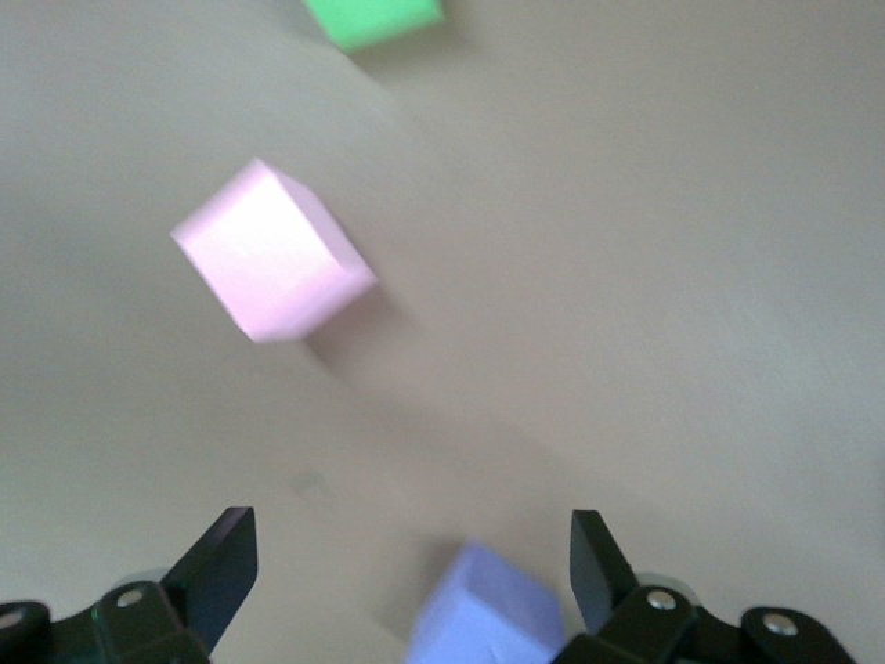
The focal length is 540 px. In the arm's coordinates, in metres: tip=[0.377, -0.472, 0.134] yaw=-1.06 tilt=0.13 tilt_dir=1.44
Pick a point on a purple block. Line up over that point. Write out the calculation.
Purple block: at (274, 256)
Where the gripper would land: (455, 443)
Error right in the picture ≈ -0.080 m
Error up in the picture ≈ 0.101 m
Picture right, in the arm's axes = (cos(yaw), sin(yaw)) = (cos(-1.06), sin(-1.06)) = (0.489, -0.872)
Picture up, in the arm's axes = (-sin(yaw), cos(yaw)) = (0.872, 0.489)
Move = error right · picture right + error up · picture up = -0.080 · (0.489, -0.872) + 0.101 · (0.872, 0.489) = (0.049, 0.119) m
Target = tip + move = (0.377, -0.472) + (0.049, 0.119) = (0.426, -0.353) m
Distance to move = √(0.049² + 0.119²) = 0.129 m
Already lined up (within 0.02 m)? 0.129 ≥ 0.02, so no
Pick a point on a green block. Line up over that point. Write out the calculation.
Green block: at (354, 24)
Where the gripper would land: (455, 443)
Error right in the picture ≈ -0.050 m
Error up in the picture ≈ 0.236 m
Picture right, in the arm's axes = (cos(yaw), sin(yaw)) = (cos(-1.06), sin(-1.06)) = (0.489, -0.872)
Picture up, in the arm's axes = (-sin(yaw), cos(yaw)) = (0.872, 0.489)
Move = error right · picture right + error up · picture up = -0.050 · (0.489, -0.872) + 0.236 · (0.872, 0.489) = (0.181, 0.159) m
Target = tip + move = (0.377, -0.472) + (0.181, 0.159) = (0.558, -0.313) m
Distance to move = √(0.181² + 0.159²) = 0.241 m
Already lined up (within 0.02 m)? 0.241 ≥ 0.02, so no
